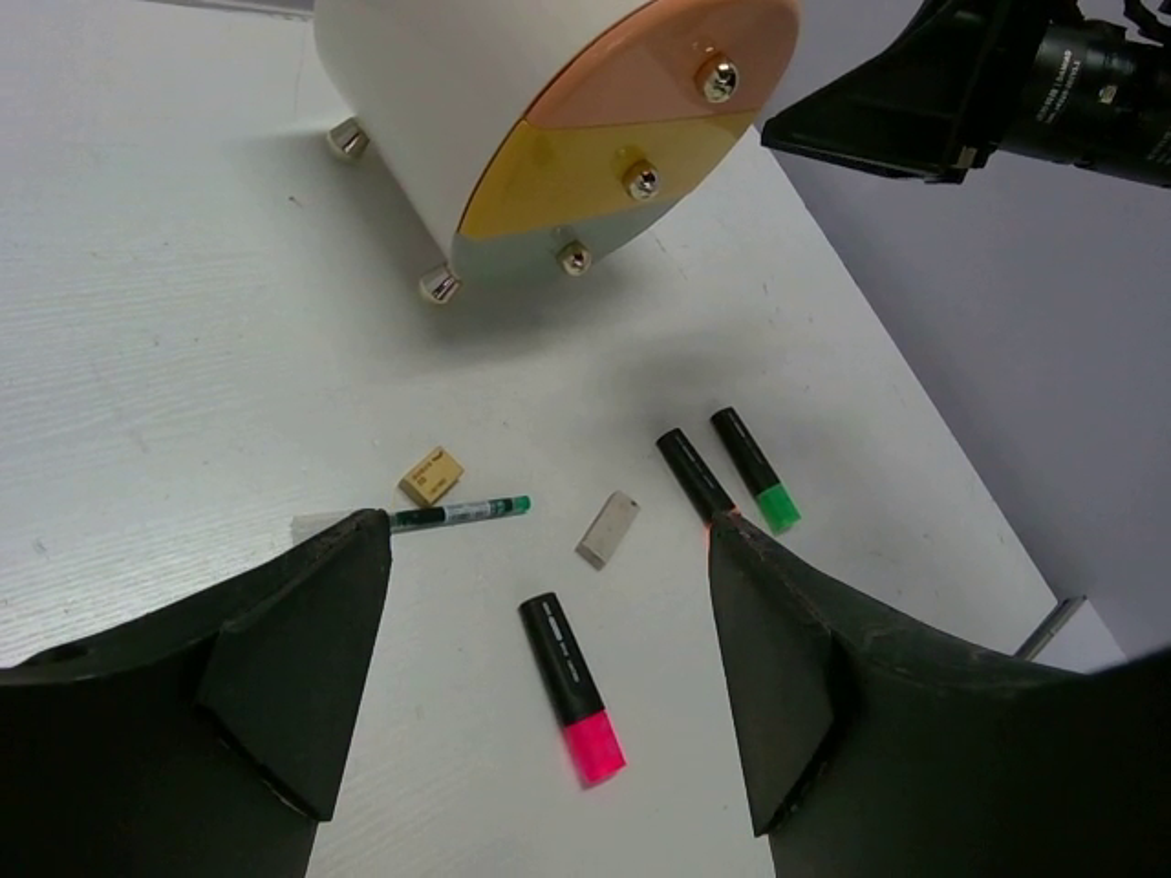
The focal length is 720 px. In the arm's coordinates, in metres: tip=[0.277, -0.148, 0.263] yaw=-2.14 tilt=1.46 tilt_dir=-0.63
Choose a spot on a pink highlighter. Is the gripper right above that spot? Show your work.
Pink highlighter: at (595, 750)
Spot straight below the gripper: (290, 729)
Gap right in the image ≈ 0.159 m
Gap up in the image ≈ 0.002 m
Image right, in the arm's axes = (cos(yaw), sin(yaw)) = (cos(-2.14), sin(-2.14)) = (-0.539, -0.842)
Image up, in the arm's axes = (-sin(yaw), cos(yaw)) = (0.842, -0.539)
Move = gap right * image right + gap up * image up = 0.159 * (-0.539, -0.842) + 0.002 * (0.842, -0.539) = (-0.084, -0.135) m
Target = tip + move = (0.277, -0.148) + (-0.084, -0.135) = (0.193, -0.283) m
Length of the move = sqrt((-0.084)^2 + (-0.135)^2) = 0.159 m
Lined up (within 0.02 m)? 0.159 >= 0.02, so no
